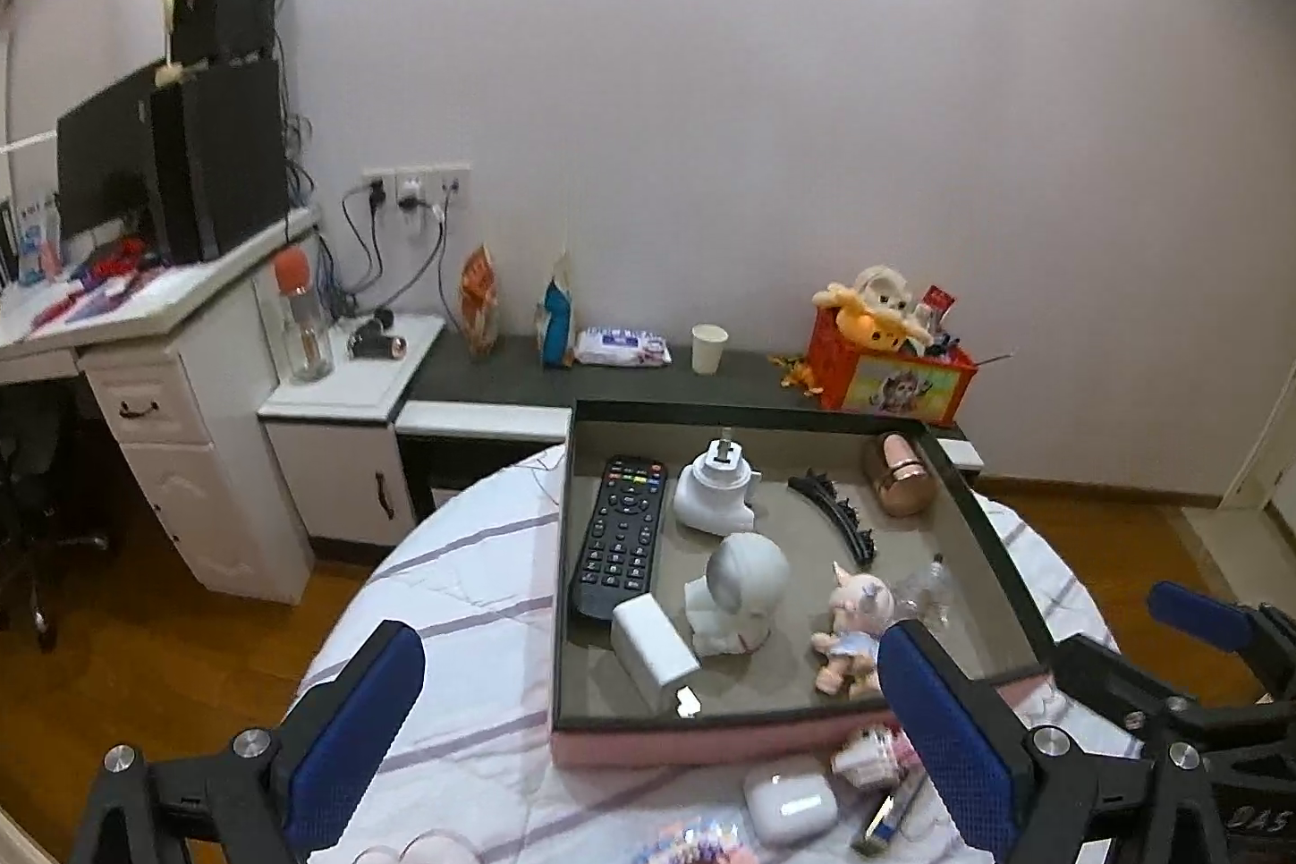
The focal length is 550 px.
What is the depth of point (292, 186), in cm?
92.6
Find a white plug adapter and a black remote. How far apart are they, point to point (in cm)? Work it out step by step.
White plug adapter: at (715, 487), depth ≈ 34.4 cm
Black remote: at (617, 536), depth ≈ 33.6 cm
Difference across the image ≈ 6.8 cm
Depth difference = 34.4 - 33.6 = 0.8 cm
Total distance = sqrt(difference across the image^2 + depth difference^2) = sqrt(6.8^2 + 0.8^2) = 6.8 cm
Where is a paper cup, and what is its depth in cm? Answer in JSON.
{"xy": [709, 348], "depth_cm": 110.5}
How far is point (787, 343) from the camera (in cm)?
125.2
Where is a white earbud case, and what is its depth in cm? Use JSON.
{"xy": [790, 804], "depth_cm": 21.9}
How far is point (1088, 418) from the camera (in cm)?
139.5
